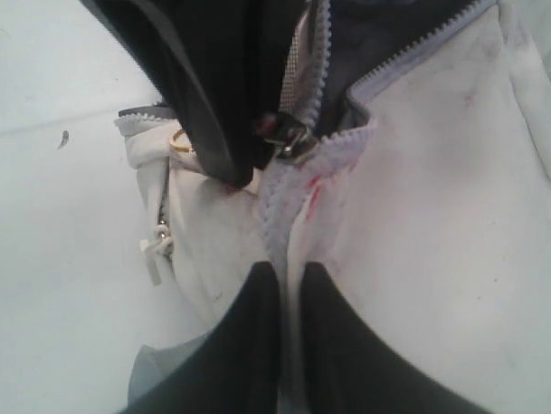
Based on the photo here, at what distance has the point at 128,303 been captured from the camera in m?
0.275

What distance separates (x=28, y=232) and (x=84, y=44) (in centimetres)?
13.1

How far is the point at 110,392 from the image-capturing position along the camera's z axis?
265mm

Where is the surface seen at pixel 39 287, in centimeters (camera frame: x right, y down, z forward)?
(-14.2, 4.8, 27.4)

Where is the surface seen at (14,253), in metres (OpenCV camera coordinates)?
(-0.160, 0.028, 0.277)

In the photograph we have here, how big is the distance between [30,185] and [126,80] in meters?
0.092

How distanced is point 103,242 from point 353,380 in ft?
0.801

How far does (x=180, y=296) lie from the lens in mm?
277

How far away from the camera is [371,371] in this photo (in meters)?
0.070

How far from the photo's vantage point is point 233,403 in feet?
0.206

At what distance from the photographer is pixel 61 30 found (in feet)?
1.006

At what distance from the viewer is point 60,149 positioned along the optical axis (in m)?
0.291

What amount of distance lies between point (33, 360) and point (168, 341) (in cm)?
7.7

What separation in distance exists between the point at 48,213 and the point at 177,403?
10.05 inches

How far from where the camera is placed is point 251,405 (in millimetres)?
64

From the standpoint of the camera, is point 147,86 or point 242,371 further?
point 147,86

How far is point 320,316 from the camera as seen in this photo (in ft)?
0.293

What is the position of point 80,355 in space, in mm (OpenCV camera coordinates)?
(-114, 87, 268)

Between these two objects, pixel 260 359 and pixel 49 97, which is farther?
pixel 49 97

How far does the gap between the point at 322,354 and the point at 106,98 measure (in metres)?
0.270
